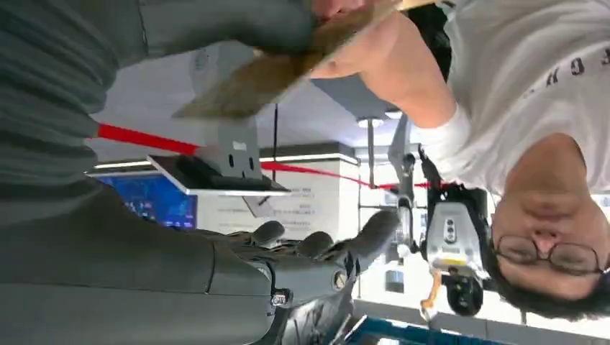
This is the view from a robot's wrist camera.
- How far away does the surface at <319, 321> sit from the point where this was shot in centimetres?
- Approx. 290.4 cm.
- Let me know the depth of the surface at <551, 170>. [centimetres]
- Approx. 57.7 cm.
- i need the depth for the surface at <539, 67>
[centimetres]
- Approx. 63.1 cm.
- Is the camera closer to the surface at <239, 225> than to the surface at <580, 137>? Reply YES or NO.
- NO.
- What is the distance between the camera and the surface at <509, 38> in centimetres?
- Approx. 65.5 cm.
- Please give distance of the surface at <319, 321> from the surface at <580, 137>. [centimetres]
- Approx. 275.4 cm.
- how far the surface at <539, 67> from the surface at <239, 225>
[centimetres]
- Approx. 567.4 cm.
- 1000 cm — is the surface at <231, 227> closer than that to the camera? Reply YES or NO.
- YES.
